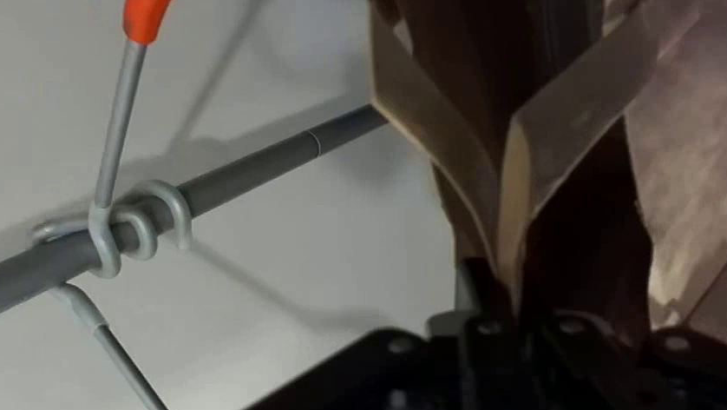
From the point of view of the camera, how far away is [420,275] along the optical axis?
945mm

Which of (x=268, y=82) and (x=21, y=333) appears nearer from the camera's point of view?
(x=21, y=333)

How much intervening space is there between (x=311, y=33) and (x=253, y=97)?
0.14 metres

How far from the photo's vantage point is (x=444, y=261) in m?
1.00

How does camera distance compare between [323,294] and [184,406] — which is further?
[323,294]

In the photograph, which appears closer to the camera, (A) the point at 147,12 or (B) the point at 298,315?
(A) the point at 147,12

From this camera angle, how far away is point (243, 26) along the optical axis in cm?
74.6

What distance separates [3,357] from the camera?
1.684ft

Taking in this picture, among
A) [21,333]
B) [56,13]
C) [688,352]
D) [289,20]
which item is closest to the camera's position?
[688,352]

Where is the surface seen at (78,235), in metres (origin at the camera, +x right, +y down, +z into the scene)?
(-0.187, 0.021, 0.423)

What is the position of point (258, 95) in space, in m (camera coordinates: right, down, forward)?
(-0.122, -0.126, 0.752)

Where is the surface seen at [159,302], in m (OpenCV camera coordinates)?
(-0.199, 0.096, 0.623)

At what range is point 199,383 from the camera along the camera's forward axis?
25.38 inches

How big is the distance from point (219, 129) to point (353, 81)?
24.7cm

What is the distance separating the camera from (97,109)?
599 mm

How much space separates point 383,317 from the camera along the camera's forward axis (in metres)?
0.87

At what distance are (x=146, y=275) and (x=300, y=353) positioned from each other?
0.22 meters

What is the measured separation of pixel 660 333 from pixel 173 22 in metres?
0.64

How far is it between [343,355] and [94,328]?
0.34 meters

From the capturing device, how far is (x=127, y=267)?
1.980 feet

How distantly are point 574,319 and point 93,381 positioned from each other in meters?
0.54

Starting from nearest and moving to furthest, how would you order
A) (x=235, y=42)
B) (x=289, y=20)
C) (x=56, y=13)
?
(x=56, y=13)
(x=235, y=42)
(x=289, y=20)

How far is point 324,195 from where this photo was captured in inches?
32.06
